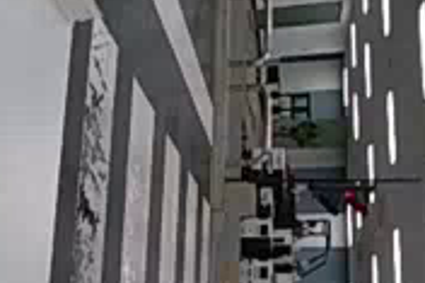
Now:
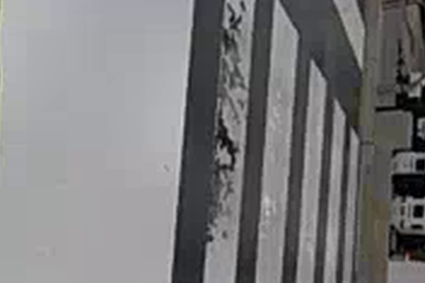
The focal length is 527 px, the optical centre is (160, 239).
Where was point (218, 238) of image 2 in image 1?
out of view
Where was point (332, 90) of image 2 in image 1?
[185, 162]
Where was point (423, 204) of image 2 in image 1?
[267, 266]
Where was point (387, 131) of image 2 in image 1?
[235, 200]
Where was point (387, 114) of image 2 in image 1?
[234, 185]
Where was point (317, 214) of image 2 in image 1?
[174, 278]
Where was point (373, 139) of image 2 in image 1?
[223, 206]
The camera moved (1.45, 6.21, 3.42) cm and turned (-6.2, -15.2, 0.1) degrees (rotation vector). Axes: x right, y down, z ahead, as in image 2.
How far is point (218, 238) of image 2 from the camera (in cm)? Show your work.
Same point in image 1: out of view, so can't triangulate
Depth ~ 265.3 cm
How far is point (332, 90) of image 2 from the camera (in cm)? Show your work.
Same point in image 1: (185, 162)
Lens distortion: small
Without the rotation = (185, 162) rotated by (6.2, 15.2, -0.1) degrees = (333, 97)
Shift in y = 97 - 90 = 7 px, too small to triangulate
Depth ~ 479.5 cm
